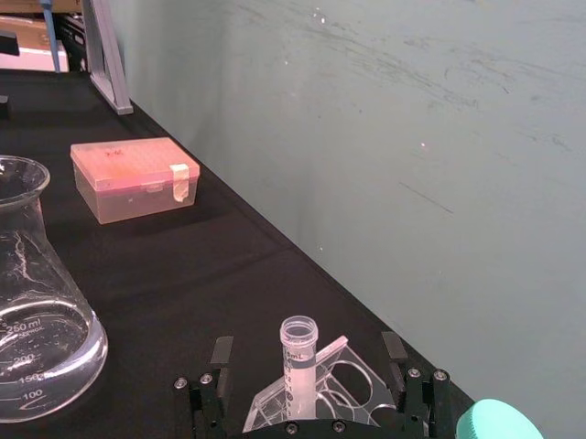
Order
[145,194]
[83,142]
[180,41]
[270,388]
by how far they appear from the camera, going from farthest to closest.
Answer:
[180,41] → [83,142] → [145,194] → [270,388]

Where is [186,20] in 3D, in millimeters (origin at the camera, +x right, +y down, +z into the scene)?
(-318, -604, 1078)

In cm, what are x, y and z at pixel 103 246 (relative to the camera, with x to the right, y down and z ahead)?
(-18.8, 2.6, 35.7)

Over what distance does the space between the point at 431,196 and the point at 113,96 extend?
59.4 cm

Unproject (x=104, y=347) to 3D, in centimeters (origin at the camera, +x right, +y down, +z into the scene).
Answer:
(-13.4, 9.1, 25.6)

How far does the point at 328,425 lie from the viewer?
10.4 cm

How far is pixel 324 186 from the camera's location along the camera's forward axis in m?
0.85

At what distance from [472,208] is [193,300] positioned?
0.50m

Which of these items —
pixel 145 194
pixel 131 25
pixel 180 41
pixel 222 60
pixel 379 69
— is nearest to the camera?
pixel 145 194

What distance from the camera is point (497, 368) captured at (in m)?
0.66

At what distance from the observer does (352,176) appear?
0.79m

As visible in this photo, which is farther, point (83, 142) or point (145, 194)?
point (83, 142)

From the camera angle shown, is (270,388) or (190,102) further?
(190,102)

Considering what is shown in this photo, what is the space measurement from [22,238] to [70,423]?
131 mm

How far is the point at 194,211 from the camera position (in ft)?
1.44

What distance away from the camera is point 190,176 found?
16.48 inches

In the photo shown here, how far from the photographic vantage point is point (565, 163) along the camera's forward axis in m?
0.50

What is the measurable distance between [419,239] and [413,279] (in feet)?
0.30

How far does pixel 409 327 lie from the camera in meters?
0.78

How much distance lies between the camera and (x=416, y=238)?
0.71 metres

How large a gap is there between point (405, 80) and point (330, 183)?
27.7 cm

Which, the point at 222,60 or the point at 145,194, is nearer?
the point at 145,194

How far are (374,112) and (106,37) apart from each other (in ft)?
1.57
